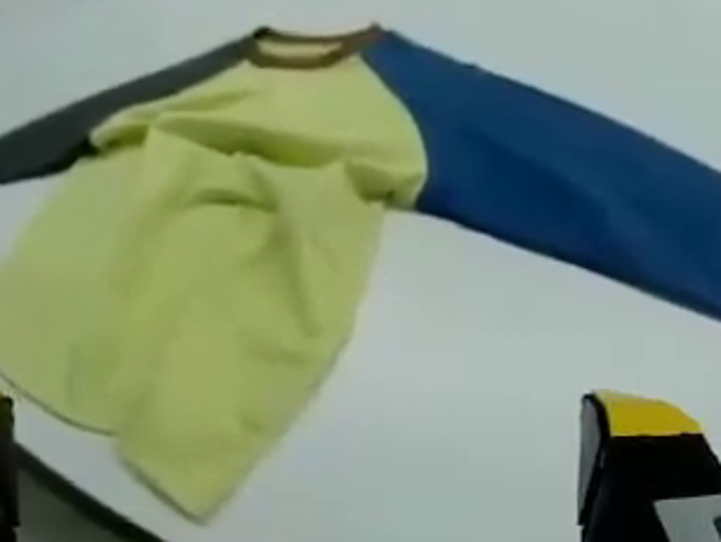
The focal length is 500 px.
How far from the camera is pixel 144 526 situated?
0.678 ft

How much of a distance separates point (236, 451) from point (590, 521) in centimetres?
17.9

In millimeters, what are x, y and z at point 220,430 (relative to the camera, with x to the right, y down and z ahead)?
(-66, 80, 230)

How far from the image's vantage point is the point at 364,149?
31.7 centimetres

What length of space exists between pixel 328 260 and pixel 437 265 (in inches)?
2.32

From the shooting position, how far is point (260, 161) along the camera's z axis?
33.4 centimetres

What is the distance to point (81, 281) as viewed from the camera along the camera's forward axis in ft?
1.01

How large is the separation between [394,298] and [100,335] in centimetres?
17.8

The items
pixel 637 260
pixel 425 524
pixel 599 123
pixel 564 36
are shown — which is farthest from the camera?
pixel 564 36

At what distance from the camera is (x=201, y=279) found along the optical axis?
288 millimetres

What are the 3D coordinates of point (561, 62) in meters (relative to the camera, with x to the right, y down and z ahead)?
(0.167, -0.158, 0.353)

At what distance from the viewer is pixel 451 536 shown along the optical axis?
0.19 meters

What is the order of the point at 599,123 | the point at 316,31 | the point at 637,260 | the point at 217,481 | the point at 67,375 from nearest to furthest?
the point at 217,481 → the point at 637,260 → the point at 67,375 → the point at 599,123 → the point at 316,31

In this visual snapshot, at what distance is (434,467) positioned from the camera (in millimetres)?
207

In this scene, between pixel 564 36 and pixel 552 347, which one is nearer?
pixel 552 347

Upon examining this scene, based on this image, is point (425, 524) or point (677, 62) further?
point (677, 62)

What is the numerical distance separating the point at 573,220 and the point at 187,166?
264 mm

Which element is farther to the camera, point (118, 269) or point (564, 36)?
point (564, 36)

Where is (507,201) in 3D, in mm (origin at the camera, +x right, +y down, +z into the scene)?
(86, -38, 281)

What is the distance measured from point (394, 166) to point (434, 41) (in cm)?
17.8

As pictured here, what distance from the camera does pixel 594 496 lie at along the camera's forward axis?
0.09 meters

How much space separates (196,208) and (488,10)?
0.33 metres

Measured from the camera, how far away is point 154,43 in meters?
0.53
